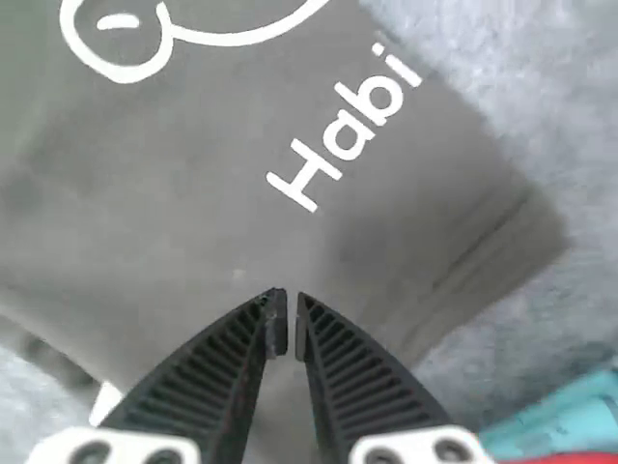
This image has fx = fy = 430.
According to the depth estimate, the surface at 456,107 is 5.7 inches from the camera.
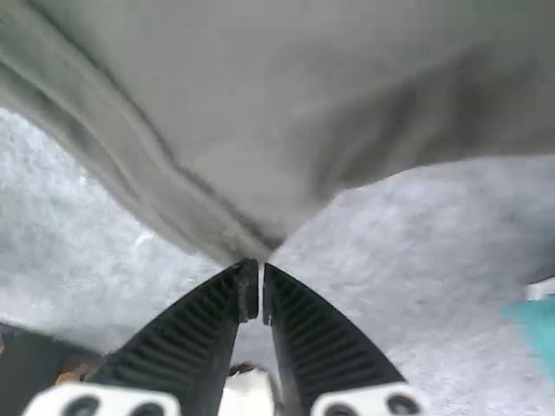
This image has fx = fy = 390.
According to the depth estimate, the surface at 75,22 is 5.1 inches from the camera.
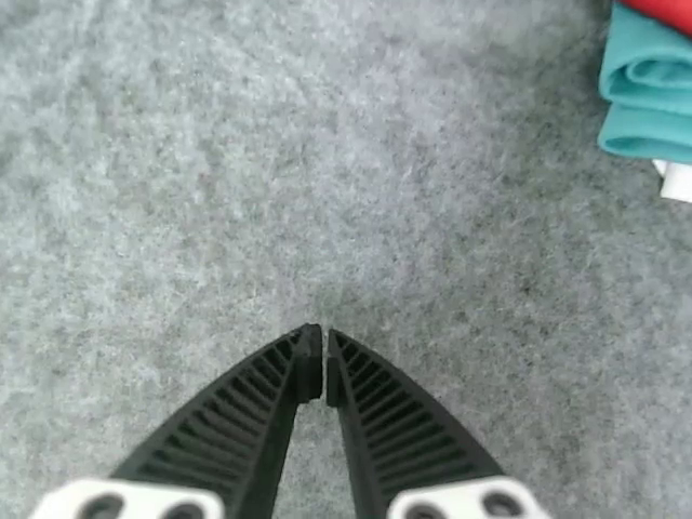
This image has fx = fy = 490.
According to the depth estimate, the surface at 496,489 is 3.0 inches from the camera.
